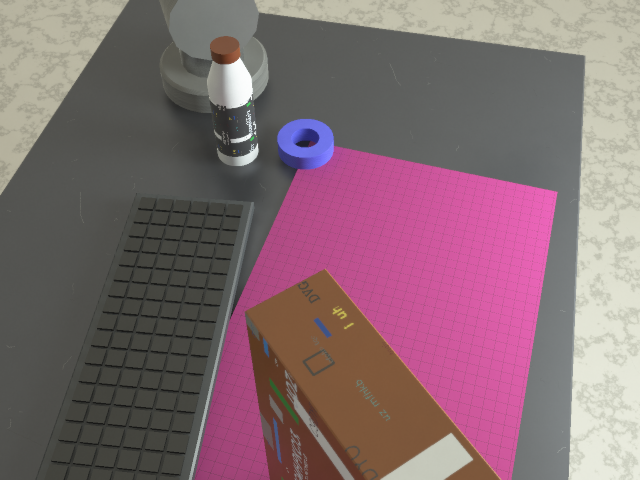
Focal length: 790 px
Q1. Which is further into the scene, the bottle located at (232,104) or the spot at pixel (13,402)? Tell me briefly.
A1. I'd go with the bottle located at (232,104).

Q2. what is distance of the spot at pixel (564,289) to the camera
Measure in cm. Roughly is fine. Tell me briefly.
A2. About 80 cm.

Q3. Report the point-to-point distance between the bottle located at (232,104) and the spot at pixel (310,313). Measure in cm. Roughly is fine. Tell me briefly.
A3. Around 45 cm, point to point.

